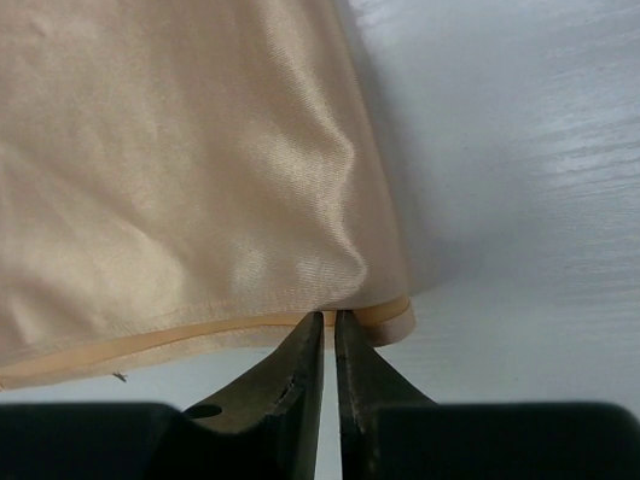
* **depth at pixel x=238, y=168:** 158 millimeters
* **which farther pixel x=6, y=145 vs pixel x=326, y=202:** pixel x=6, y=145
* **camera-to-pixel x=195, y=296 distance:** 187 millimeters
* **pixel x=318, y=25 z-depth:** 133 millimeters
* **pixel x=97, y=66 camera depth:** 164 millimeters
* **3D distance between pixel x=238, y=168 and pixel x=195, y=296:** 58 millimeters
* **pixel x=449, y=247 depth estimate:** 156 millimeters
